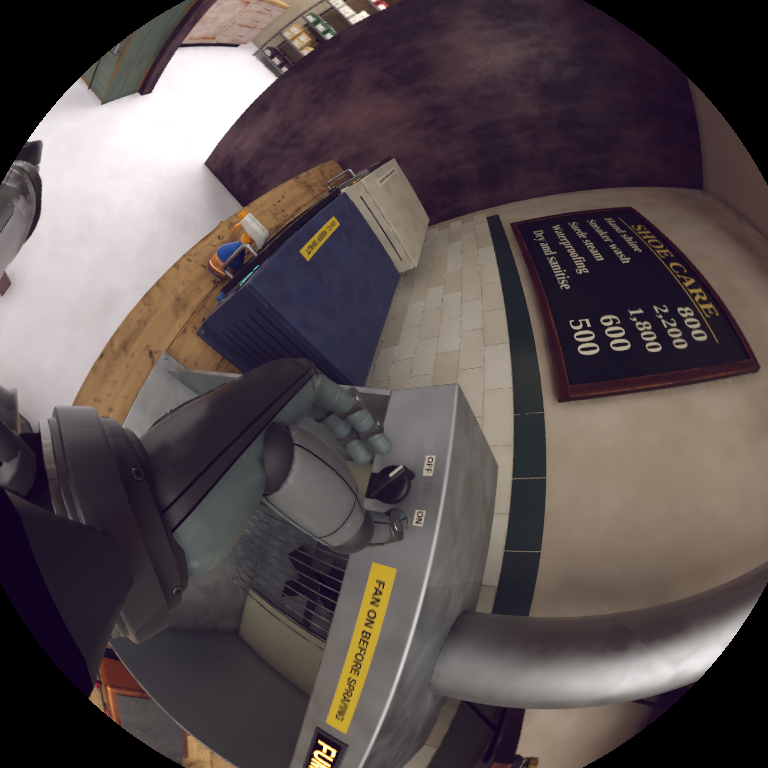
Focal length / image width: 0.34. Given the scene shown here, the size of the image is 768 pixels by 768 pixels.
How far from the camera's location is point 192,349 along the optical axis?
1.669 feet

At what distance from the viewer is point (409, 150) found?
103.3 cm

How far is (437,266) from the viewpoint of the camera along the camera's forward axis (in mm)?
1081

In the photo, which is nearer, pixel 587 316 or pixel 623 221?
pixel 587 316

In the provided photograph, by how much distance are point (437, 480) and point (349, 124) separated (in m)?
1.71

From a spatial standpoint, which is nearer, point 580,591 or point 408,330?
point 580,591

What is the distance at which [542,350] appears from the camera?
0.59m

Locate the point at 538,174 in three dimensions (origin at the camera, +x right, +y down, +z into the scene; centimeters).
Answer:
(86.0, -116.7, 93.2)

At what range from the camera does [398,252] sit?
901 millimetres

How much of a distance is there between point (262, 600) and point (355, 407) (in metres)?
0.65

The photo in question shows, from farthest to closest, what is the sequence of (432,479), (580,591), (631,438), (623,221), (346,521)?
1. (623,221)
2. (631,438)
3. (580,591)
4. (432,479)
5. (346,521)

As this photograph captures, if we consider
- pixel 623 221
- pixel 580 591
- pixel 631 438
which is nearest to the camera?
pixel 580 591

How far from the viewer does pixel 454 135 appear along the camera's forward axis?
0.90 metres

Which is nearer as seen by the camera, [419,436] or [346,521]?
[346,521]

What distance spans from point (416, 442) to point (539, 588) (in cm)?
41.3

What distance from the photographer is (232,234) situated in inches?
23.52

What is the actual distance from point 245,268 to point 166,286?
0.23m

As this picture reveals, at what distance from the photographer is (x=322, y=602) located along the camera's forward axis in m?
0.39

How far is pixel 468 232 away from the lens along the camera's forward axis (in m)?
1.14

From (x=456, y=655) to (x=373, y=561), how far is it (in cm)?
16.3

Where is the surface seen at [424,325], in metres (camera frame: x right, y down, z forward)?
(0.141, -0.204, 0.887)

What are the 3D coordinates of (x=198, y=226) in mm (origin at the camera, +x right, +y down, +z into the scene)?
(-1225, -1040, 1188)

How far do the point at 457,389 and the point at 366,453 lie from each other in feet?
0.35
